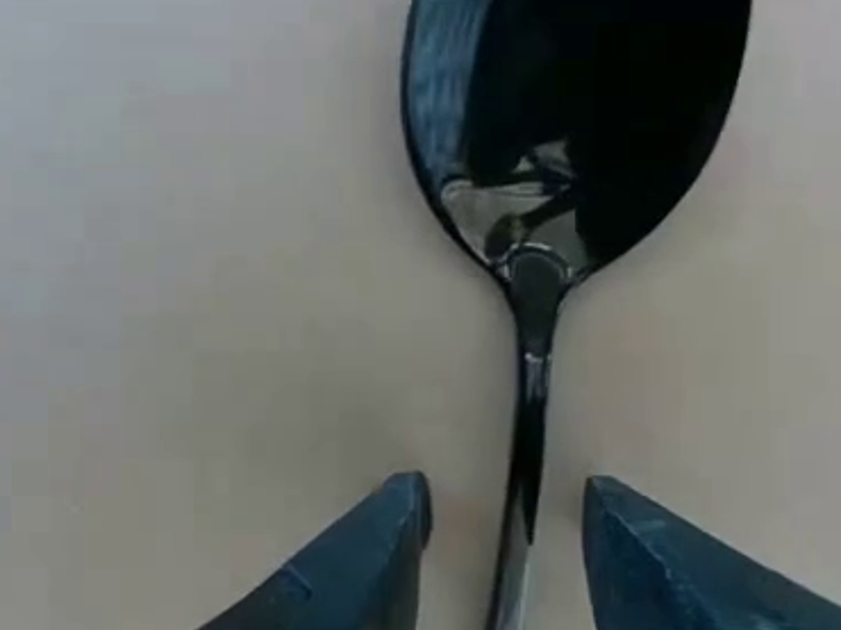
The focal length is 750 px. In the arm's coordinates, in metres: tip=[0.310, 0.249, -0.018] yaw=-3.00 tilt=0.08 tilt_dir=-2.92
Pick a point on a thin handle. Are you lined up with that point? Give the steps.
Thin handle: at (519, 442)
Spot straight below the gripper: (517, 522)
Offset right in the picture ≈ 0.000 m
Offset up in the picture ≈ 0.013 m
Picture right, in the arm's axes = (cos(yaw), sin(yaw)) = (cos(-3.00), sin(-3.00)) = (-0.990, -0.141)
Picture up, in the arm's axes = (-sin(yaw), cos(yaw)) = (0.141, -0.990)
Move = offset right · picture right + offset up · picture up = 0.000 · (-0.990, -0.141) + 0.013 · (0.141, -0.990) = (0.002, -0.013) m
New position = tip + move = (0.310, 0.249) + (0.002, -0.013) = (0.312, 0.236) m
Length of the move = √(0.002² + (-0.013)²) = 0.013 m
Lined up (within 0.02 m)? 0.013 < 0.02, so yes
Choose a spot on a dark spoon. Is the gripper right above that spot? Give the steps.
Dark spoon: at (576, 101)
Spot straight below the gripper: (517, 522)
Offset right in the picture ≈ 0.005 m
Offset up in the picture ≈ 0.057 m
Picture right, in the arm's axes = (cos(yaw), sin(yaw)) = (cos(-3.00), sin(-3.00)) = (-0.990, -0.141)
Picture up, in the arm's axes = (-sin(yaw), cos(yaw)) = (0.141, -0.990)
Move = offset right · picture right + offset up · picture up = 0.005 · (-0.990, -0.141) + 0.057 · (0.141, -0.990) = (0.003, -0.057) m
New position = tip + move = (0.310, 0.249) + (0.003, -0.057) = (0.313, 0.192) m
Length of the move = √(0.003² + (-0.057)²) = 0.057 m
Lined up (within 0.02 m)? 0.057 ≥ 0.02, so no
